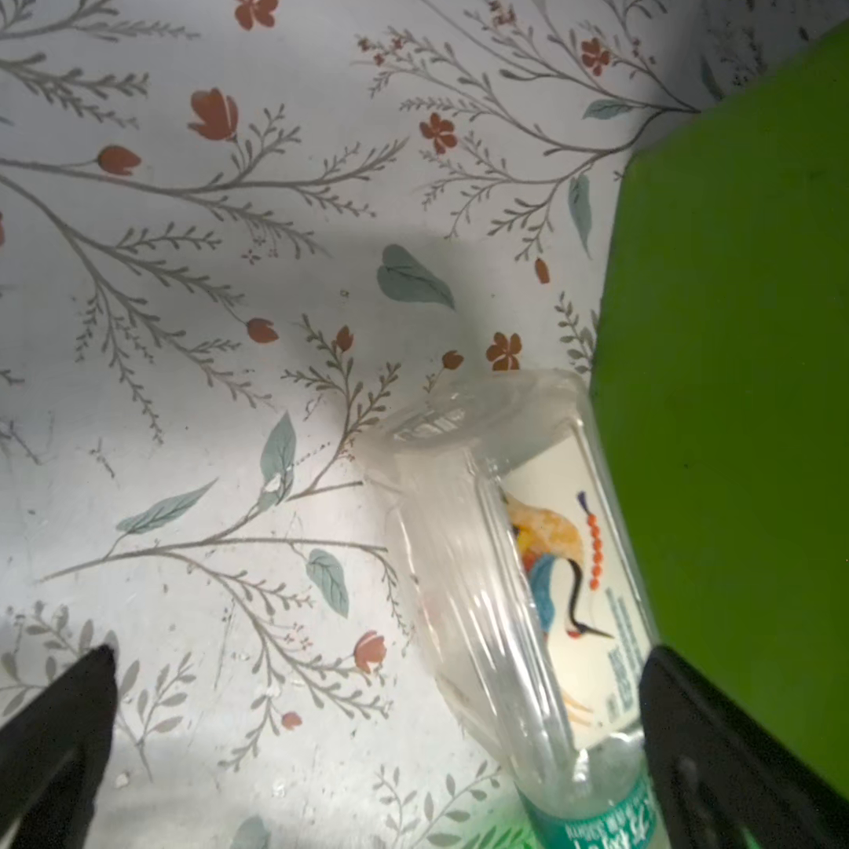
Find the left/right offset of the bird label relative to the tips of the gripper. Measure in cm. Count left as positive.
-5.5
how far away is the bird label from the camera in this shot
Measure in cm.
13.4
